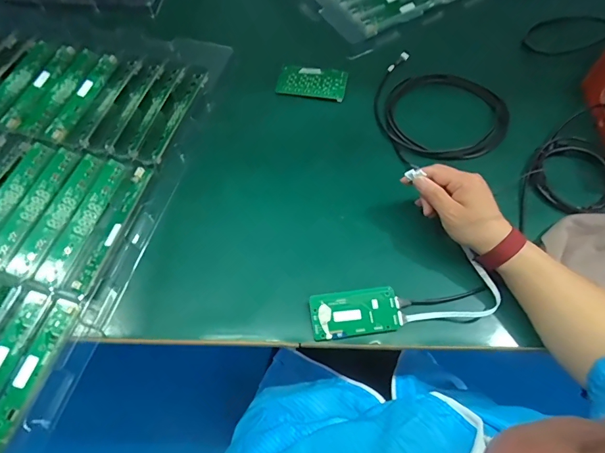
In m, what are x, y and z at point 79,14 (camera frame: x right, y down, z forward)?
(-0.379, -0.363, 0.660)

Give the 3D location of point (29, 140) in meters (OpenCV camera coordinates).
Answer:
(-0.379, -0.120, 0.537)

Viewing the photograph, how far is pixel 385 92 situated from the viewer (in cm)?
60.6

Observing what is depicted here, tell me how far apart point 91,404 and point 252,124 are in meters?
0.406

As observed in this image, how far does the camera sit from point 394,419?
0.299m

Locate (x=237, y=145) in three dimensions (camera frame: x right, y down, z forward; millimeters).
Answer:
(-93, -116, 554)

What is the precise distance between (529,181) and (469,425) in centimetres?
36.9

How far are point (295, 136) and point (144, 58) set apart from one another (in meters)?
0.275

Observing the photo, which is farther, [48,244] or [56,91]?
[56,91]

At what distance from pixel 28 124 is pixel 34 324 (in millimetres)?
298

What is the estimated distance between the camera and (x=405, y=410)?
0.310 meters

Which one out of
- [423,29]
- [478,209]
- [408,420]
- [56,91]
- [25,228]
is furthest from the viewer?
[423,29]

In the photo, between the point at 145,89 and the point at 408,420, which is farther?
the point at 145,89

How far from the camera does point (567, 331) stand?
394 millimetres

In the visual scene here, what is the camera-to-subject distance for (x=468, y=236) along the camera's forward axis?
1.405ft

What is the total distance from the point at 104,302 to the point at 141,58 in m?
0.391

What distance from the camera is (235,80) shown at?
586 mm

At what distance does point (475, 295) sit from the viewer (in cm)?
45.1

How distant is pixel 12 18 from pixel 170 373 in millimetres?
642

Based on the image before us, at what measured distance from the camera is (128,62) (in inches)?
23.93

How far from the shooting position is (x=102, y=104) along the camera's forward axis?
0.571 meters

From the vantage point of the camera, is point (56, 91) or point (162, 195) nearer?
point (162, 195)

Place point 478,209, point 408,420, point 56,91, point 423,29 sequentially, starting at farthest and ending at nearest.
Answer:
point 423,29 → point 56,91 → point 478,209 → point 408,420
